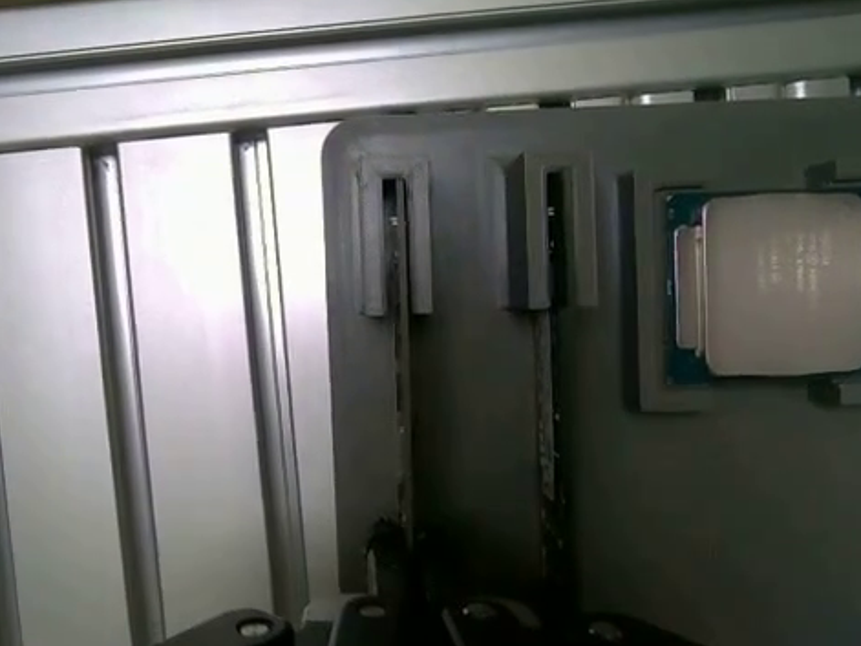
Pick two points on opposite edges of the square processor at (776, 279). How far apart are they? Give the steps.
Actual size ≈ 4.2 cm
Edge pixels: (775, 192), (778, 375)
Size in the image = √((778 − 775)² + (375 − 192)²) = 183 px
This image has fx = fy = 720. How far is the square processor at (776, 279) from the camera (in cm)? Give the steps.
Distance from the camera = focal length × actual size ÷ size in the image = 720 × 4.2 ÷ 183 = 16.5 cm
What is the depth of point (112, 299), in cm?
19.1
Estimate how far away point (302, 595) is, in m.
0.192
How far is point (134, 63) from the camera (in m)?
0.189
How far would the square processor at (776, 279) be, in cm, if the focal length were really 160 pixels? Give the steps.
Distance from the camera = focal length × actual size ÷ size in the image = 160 × 4.2 ÷ 183 = 3.7 cm
